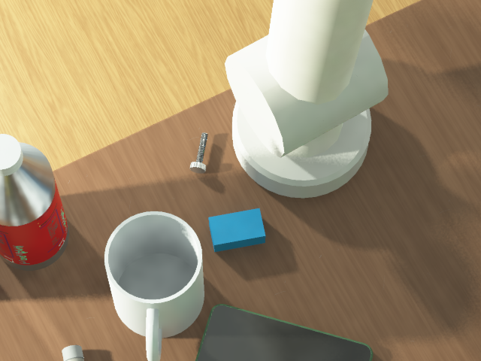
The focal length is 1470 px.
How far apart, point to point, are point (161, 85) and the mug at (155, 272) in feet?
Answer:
~2.6 feet
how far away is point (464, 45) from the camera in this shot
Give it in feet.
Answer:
~4.5 feet
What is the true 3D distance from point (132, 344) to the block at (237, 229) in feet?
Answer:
~0.4 feet
